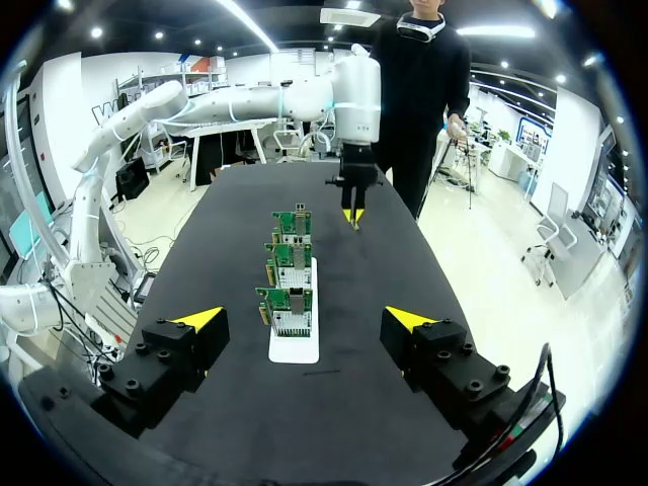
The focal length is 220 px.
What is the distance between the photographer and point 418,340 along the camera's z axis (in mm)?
68

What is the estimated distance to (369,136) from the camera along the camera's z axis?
1.258 ft

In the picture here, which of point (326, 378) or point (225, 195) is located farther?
point (225, 195)

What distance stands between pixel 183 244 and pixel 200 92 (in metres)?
4.973

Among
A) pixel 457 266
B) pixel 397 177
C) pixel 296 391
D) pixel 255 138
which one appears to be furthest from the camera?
pixel 255 138

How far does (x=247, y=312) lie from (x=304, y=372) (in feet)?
0.496

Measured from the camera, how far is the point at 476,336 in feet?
3.173

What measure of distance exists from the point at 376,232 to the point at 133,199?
330.0 cm

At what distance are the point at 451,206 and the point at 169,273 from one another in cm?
258.6

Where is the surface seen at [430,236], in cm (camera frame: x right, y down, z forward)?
(104.9, -0.3, 169.4)

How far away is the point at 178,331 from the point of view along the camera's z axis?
6.4cm

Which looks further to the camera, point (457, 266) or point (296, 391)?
point (457, 266)

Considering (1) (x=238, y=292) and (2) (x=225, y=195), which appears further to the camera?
(2) (x=225, y=195)

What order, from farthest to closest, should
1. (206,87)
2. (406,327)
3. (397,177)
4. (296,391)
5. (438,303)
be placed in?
(206,87) → (397,177) → (438,303) → (296,391) → (406,327)

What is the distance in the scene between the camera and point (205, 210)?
61.8 centimetres

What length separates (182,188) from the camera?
7.732 feet

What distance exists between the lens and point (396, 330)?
87 mm

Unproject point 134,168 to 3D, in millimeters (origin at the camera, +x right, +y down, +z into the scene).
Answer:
(-2612, -1003, 2210)

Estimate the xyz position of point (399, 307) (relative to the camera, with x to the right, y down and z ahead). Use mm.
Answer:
(163, 132, 362)

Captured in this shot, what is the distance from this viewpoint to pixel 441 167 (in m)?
2.803

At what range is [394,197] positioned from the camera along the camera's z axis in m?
0.649

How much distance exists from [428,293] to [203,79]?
19.637ft

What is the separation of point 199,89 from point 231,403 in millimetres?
5407
